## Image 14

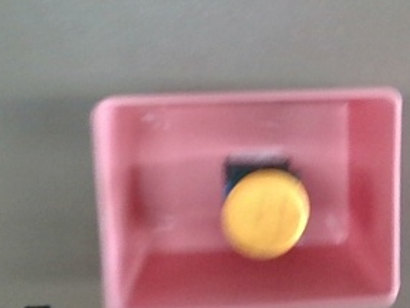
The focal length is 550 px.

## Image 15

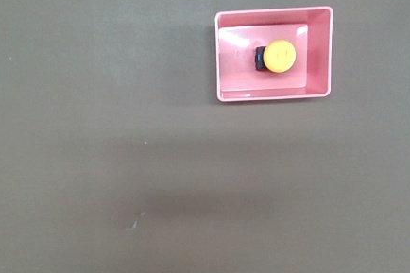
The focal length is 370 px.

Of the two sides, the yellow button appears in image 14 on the right.
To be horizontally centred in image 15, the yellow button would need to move left.
